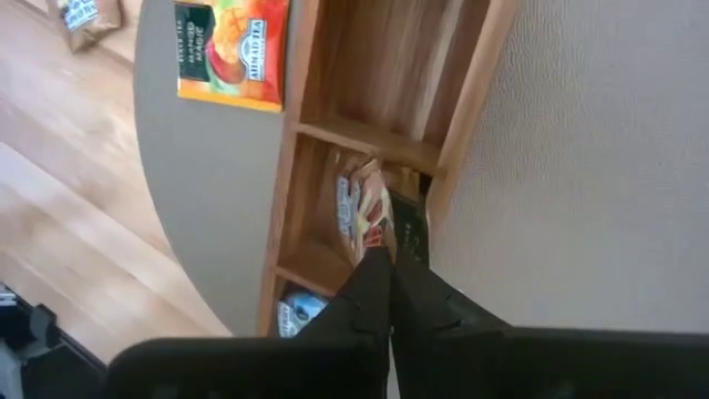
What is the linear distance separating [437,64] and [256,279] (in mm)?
190

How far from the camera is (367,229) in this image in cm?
12.6

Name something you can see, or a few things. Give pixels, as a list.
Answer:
- pale tea sachet (360, 205)

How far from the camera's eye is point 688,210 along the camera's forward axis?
15.3 cm

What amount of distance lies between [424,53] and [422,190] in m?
0.068

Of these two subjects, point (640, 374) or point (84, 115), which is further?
point (84, 115)

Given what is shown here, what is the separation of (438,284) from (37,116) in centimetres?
37.9

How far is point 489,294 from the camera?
0.199 m

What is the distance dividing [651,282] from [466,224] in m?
0.087

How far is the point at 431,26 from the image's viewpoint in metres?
0.162

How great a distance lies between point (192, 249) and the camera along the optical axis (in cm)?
28.1

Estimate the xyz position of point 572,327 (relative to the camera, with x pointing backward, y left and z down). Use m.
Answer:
(-0.187, -0.116, 0.066)

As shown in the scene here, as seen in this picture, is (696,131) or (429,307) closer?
(429,307)

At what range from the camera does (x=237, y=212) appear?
25.0 cm

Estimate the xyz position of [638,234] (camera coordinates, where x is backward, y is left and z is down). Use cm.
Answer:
(-16.3, -13.2, 1.5)

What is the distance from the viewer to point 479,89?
127 millimetres

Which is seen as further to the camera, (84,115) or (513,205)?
(84,115)

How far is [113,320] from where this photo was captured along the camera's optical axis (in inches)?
14.10
